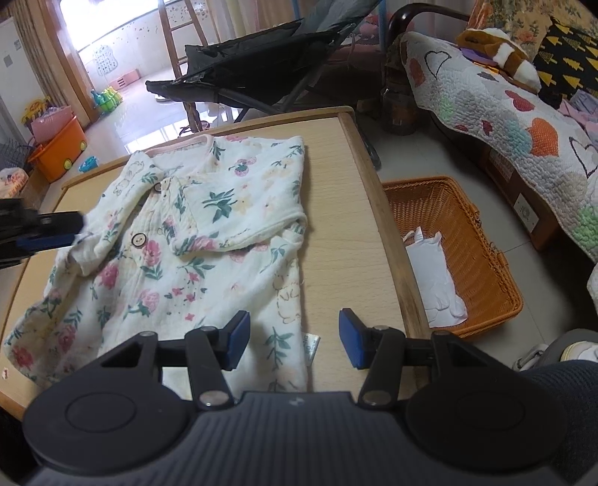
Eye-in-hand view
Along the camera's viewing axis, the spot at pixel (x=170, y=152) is 33 centimetres out.
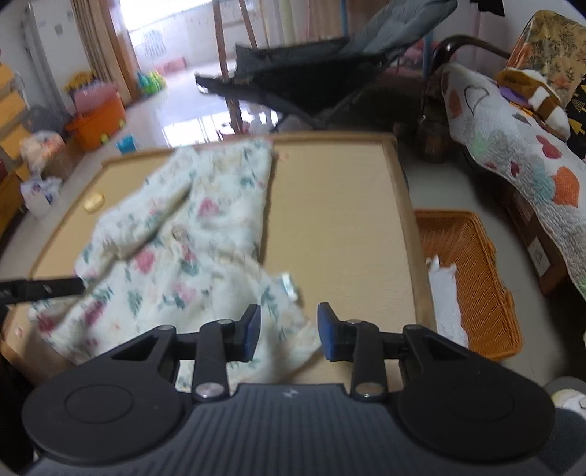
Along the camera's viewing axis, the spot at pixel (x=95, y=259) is 22 centimetres out.
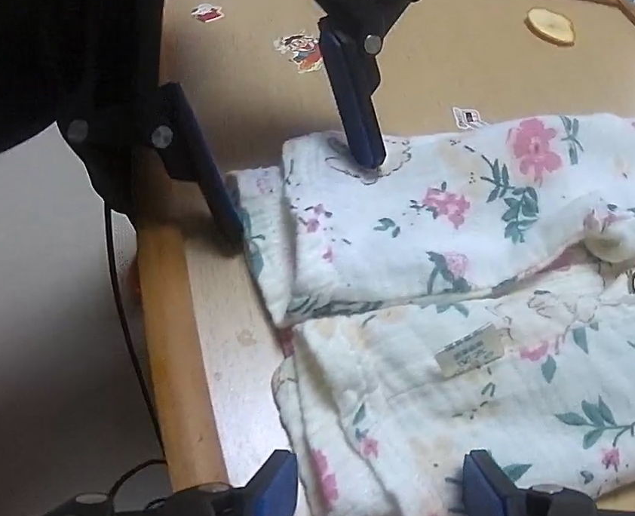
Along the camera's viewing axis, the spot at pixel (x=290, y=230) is 21 centimetres out.
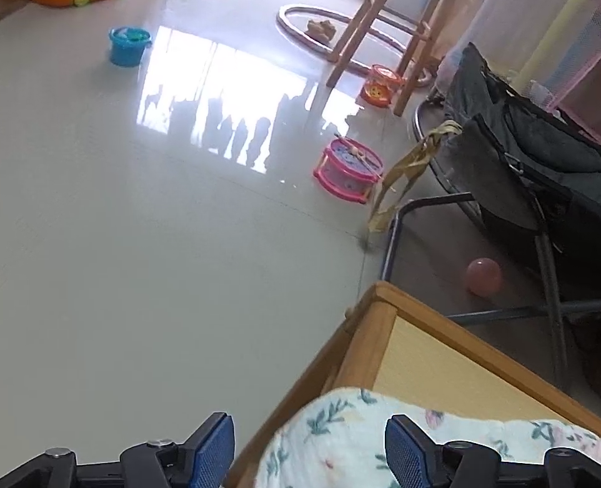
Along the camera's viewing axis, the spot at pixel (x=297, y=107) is 154 centimetres out.
